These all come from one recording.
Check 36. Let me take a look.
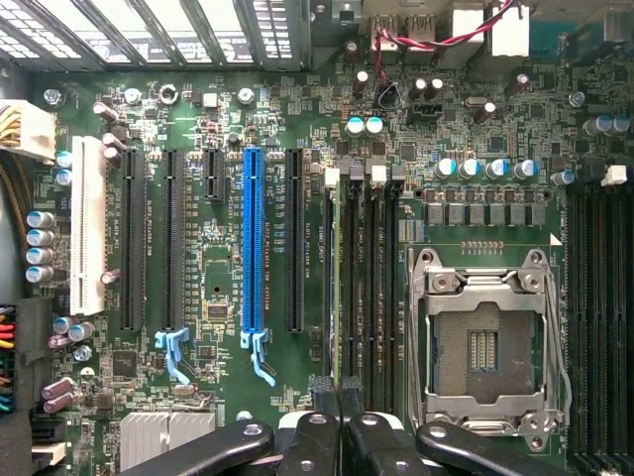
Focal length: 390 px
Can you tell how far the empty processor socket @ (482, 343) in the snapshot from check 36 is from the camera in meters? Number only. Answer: 0.197
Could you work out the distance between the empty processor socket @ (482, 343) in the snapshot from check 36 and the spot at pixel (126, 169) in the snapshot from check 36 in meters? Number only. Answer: 0.198
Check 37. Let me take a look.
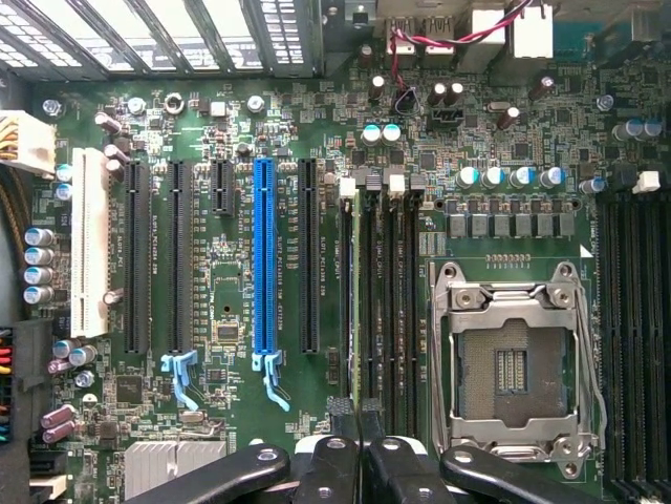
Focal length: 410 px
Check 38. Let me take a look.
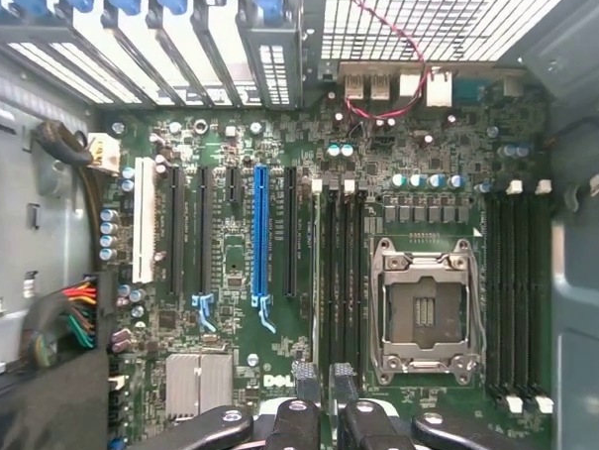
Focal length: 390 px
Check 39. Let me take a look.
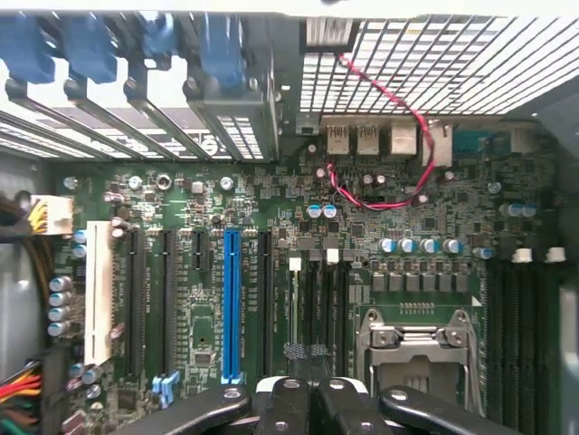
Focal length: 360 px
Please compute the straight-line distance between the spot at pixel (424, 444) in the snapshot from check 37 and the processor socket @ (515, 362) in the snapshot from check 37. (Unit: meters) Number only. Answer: 0.058
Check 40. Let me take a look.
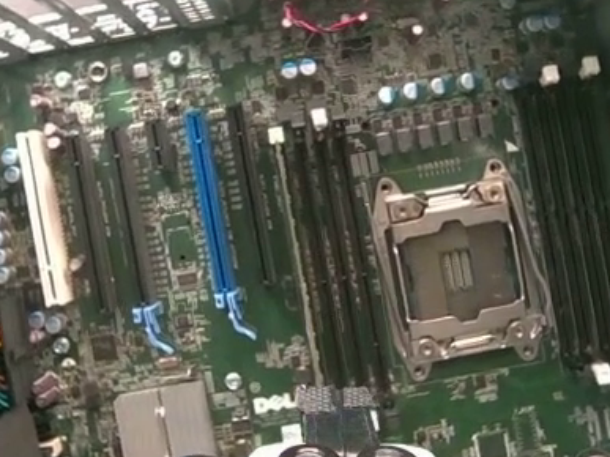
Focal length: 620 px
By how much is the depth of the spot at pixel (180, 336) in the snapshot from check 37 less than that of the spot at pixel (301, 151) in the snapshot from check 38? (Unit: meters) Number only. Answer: 0.091
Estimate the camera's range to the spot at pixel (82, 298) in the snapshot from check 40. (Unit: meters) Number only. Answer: 0.319
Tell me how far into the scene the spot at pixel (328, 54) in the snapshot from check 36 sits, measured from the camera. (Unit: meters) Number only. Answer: 0.201
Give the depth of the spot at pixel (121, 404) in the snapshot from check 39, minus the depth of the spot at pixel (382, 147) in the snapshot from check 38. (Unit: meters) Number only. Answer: -0.057
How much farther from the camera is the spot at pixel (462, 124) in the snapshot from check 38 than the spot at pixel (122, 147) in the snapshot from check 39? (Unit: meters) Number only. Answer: 0.087
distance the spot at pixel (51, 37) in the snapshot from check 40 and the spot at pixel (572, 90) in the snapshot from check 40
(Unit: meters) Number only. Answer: 0.256
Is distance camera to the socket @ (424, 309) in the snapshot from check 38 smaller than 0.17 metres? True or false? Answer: false
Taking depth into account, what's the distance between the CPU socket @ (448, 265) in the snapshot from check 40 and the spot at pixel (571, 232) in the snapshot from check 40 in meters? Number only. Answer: 0.064
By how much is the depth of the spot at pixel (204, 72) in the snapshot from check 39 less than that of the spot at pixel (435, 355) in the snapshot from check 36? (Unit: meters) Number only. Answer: 0.079
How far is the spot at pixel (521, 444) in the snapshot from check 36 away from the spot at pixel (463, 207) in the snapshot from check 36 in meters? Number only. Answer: 0.125
